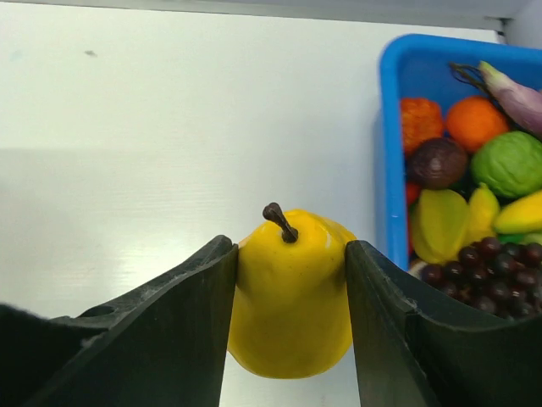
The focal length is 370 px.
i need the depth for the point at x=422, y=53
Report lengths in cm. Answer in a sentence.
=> The camera sees the point at x=422, y=53 at a depth of 36.6 cm.
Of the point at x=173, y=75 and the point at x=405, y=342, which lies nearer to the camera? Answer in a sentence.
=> Depth-wise, of the point at x=173, y=75 and the point at x=405, y=342, the nearer is the point at x=405, y=342.
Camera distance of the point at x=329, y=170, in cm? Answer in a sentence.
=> By my estimate, the point at x=329, y=170 is 45.7 cm from the camera.
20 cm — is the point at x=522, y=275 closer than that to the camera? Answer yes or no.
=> No.
